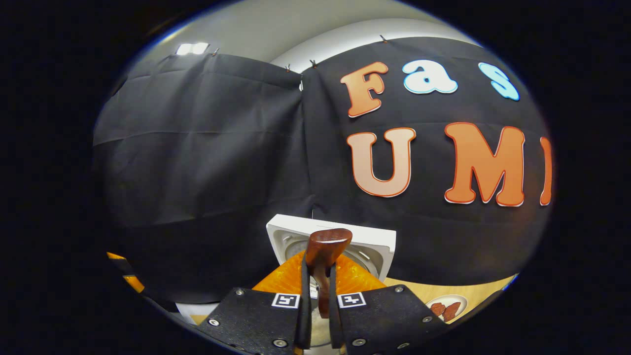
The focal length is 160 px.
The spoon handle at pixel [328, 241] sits 9.0 cm from the camera.
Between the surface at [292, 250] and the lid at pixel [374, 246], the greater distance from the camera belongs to the surface at [292, 250].
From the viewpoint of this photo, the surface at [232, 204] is 62.6 cm away.
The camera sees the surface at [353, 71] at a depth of 65.4 cm.
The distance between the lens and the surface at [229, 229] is 60.7 cm.
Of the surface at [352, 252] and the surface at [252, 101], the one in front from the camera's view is the surface at [352, 252].
